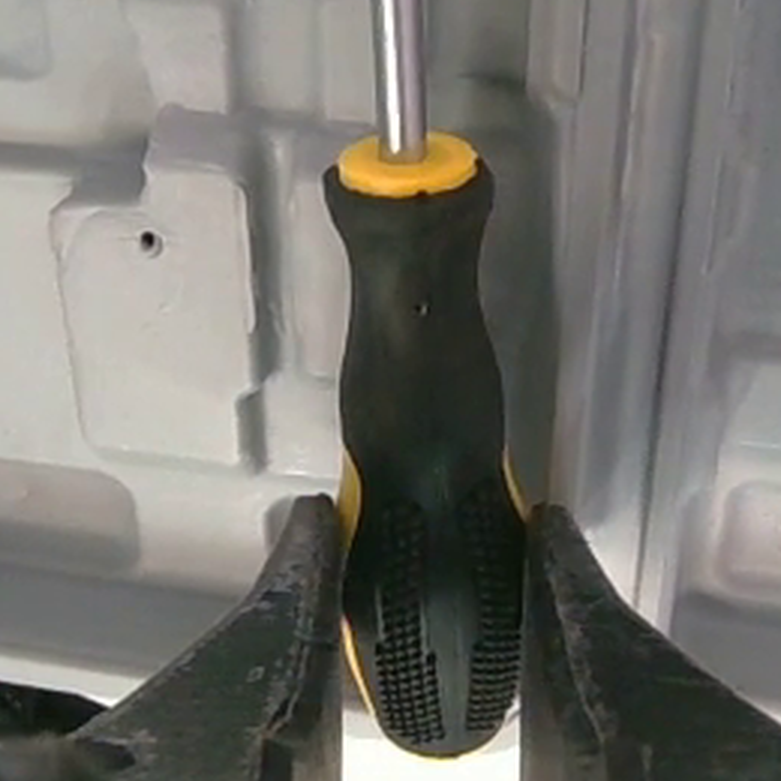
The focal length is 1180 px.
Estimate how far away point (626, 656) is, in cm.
9.4
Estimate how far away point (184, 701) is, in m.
0.084
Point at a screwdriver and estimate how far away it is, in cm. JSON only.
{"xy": [431, 503], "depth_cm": 13.2}
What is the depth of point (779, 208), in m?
0.142
